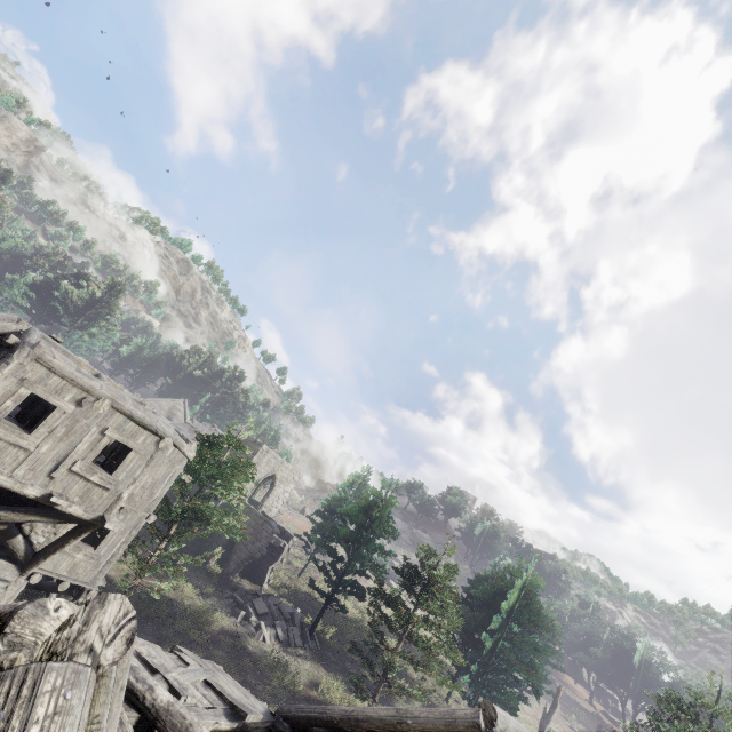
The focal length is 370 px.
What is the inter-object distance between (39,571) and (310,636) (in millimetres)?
17548

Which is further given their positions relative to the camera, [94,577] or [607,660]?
[607,660]

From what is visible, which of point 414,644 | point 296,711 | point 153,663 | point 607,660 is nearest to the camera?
point 153,663

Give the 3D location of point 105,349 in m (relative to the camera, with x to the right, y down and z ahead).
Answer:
(-43.46, -2.77, 61.12)

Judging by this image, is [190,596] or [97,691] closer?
[97,691]

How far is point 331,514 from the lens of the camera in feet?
115

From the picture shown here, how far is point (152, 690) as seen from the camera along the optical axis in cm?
659

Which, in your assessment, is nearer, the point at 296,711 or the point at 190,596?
the point at 296,711

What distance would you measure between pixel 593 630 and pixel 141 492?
7905 centimetres

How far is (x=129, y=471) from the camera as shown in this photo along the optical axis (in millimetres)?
11430

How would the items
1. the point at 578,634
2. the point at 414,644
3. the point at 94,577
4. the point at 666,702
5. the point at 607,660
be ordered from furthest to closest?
the point at 578,634 > the point at 607,660 > the point at 666,702 > the point at 414,644 > the point at 94,577

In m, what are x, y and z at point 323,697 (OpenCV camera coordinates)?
(-2.20, 17.01, 18.80)

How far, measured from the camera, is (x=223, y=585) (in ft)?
83.7

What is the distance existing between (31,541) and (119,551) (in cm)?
283

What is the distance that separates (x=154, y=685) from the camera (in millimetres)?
6680

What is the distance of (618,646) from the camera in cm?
5425

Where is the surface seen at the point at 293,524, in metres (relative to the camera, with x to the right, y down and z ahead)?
(-10.55, 23.01, 53.16)

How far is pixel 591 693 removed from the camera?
192 ft

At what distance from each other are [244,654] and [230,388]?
168ft

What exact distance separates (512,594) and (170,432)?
76.7ft

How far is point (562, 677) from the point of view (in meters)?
60.7

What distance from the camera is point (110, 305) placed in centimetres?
4519

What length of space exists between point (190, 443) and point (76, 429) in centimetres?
515
